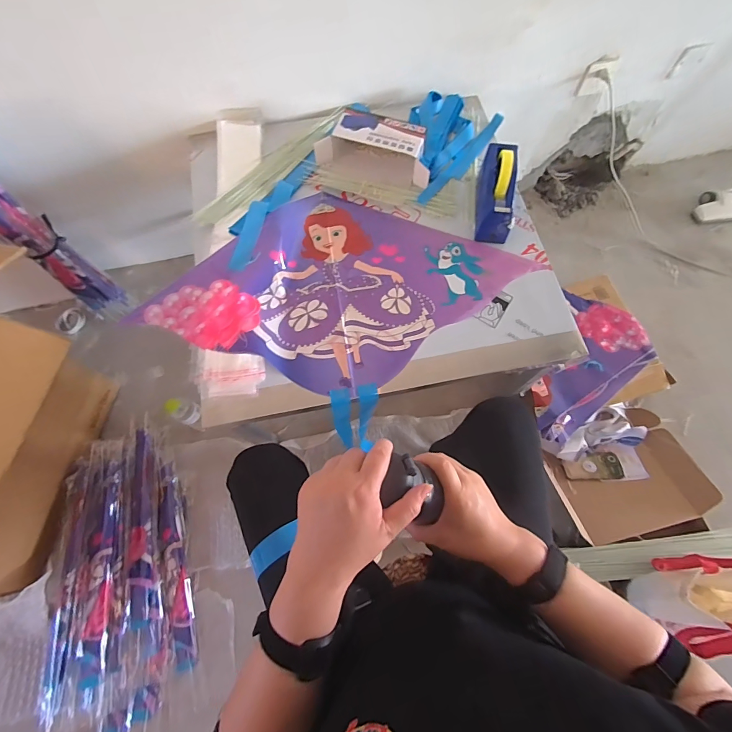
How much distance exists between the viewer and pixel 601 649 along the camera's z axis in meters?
0.36

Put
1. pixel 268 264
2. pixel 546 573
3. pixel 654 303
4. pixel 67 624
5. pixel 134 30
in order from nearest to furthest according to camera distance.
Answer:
pixel 546 573
pixel 268 264
pixel 67 624
pixel 134 30
pixel 654 303

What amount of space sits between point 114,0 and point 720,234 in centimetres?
198.1

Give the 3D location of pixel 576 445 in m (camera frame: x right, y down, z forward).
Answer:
(0.594, 0.223, 1.060)

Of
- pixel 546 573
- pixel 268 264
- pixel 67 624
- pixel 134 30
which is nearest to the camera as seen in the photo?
pixel 546 573

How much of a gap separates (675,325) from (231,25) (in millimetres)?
1615

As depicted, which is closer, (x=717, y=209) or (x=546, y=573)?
(x=546, y=573)

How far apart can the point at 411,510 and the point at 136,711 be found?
1068mm

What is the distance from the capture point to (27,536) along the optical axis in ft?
3.10

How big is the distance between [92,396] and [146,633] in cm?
63.1

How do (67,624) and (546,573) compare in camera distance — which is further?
(67,624)

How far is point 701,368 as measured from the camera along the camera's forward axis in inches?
45.36

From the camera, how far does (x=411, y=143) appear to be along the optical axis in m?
0.85

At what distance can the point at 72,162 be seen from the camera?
3.561ft

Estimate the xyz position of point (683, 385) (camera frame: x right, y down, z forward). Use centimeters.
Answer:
(97.3, 6.0, 114.9)

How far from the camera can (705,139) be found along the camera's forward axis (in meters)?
1.32

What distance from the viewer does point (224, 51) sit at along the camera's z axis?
44.22 inches

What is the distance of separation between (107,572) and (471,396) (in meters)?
1.09

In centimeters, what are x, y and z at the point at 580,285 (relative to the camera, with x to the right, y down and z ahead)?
(67.3, -25.2, 117.8)

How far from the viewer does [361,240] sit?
0.86 m

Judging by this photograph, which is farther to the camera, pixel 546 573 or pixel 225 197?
pixel 225 197

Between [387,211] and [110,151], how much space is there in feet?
2.94

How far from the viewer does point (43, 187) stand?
106.2 cm
